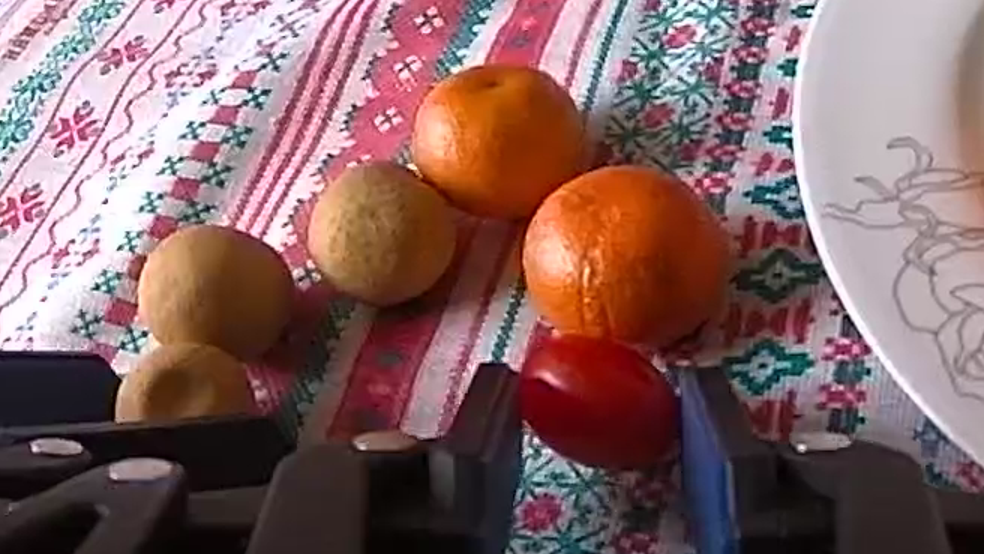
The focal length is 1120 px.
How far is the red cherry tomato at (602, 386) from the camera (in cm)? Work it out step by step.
Actual size ~ 2.0 cm
Opposite edges: (592, 467), (609, 338)
Size in the image = sqrt((609 - 592)**2 + (467 - 338)**2) = 130 px
Distance from the camera = focal length * actual size / size in the image = 1120 * 2.0 / 130 = 17.2 cm
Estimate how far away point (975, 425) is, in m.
0.147
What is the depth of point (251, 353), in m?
0.200
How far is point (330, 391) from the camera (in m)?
0.200
